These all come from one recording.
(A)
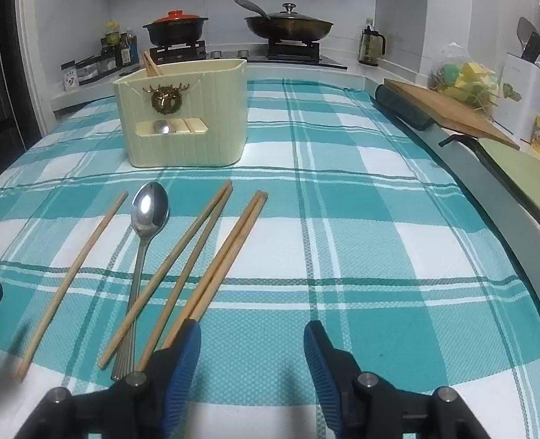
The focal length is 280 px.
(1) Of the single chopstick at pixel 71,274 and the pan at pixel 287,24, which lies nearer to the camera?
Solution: single chopstick
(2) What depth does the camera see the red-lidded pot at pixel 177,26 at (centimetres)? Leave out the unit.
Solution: 78.0
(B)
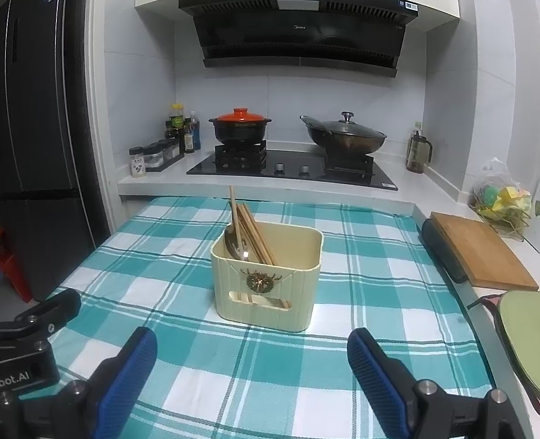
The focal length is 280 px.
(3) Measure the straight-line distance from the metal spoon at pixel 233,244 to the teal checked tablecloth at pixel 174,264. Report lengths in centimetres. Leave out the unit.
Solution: 19.5
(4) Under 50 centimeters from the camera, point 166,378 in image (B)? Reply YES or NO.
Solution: YES.
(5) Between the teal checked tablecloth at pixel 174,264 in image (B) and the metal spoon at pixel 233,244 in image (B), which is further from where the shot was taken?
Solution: teal checked tablecloth
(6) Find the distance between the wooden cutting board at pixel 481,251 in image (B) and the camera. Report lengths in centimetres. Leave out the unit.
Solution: 50.6
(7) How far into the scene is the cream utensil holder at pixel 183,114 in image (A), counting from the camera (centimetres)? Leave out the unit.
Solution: 29.9
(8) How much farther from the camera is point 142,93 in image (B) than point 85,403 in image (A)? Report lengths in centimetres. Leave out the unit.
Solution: 94.2
